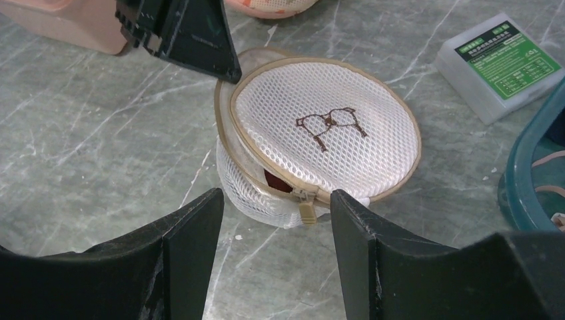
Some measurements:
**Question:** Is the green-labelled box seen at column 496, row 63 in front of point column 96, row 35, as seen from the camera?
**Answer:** yes

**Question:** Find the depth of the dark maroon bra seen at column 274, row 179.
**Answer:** 212 millimetres

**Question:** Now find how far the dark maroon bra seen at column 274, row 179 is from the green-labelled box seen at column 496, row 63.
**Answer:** 290 millimetres

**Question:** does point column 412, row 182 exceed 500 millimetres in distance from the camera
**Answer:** no

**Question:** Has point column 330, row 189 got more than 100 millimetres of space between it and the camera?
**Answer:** yes

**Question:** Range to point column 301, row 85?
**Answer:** 258 millimetres

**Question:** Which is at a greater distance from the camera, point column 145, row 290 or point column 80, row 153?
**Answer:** point column 80, row 153

